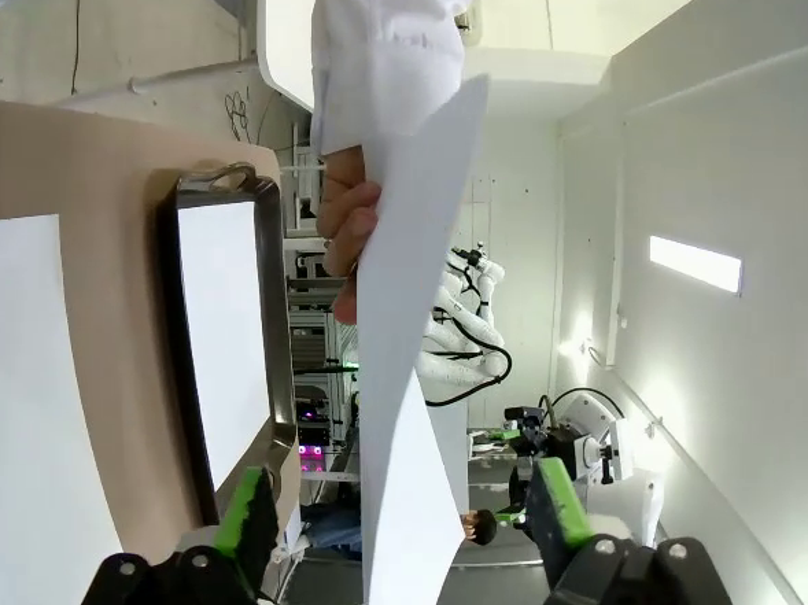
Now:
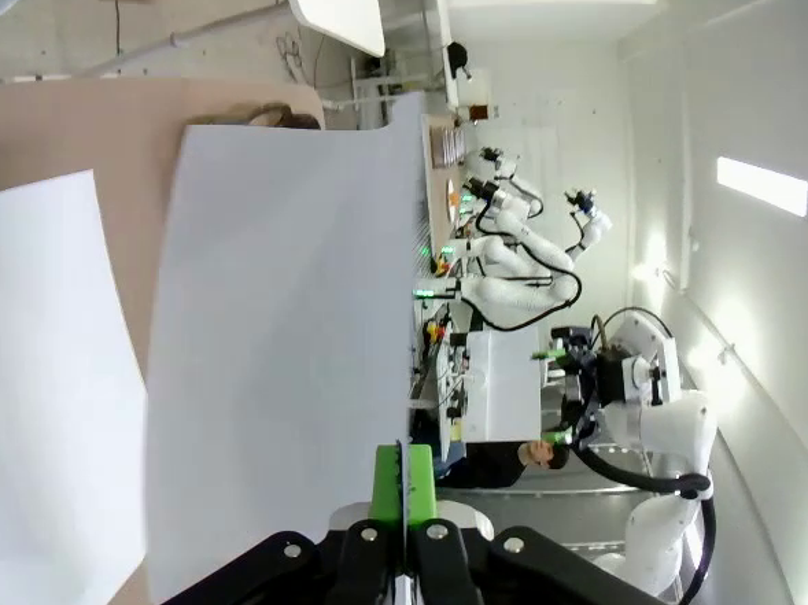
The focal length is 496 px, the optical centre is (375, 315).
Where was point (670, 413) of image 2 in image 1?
[618, 490]
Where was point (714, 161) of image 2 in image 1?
[646, 239]
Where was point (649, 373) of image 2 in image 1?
[600, 452]
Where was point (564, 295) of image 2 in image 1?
[494, 371]
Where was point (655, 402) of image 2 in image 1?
[605, 480]
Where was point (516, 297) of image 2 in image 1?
[446, 371]
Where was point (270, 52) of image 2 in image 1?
[219, 110]
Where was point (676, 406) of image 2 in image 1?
[627, 483]
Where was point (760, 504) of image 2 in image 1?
hidden
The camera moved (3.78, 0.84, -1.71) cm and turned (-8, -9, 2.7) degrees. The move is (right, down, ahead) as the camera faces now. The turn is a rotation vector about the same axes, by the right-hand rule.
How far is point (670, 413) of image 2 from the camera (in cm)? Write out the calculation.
Same point in image 1: (618, 490)
Lens distortion: too large to triangulate
Depth by eye ≈ 60.0 cm
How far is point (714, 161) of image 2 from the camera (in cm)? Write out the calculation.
Same point in image 1: (646, 239)
Lens distortion: too large to triangulate
Depth by eye ≈ 268.8 cm
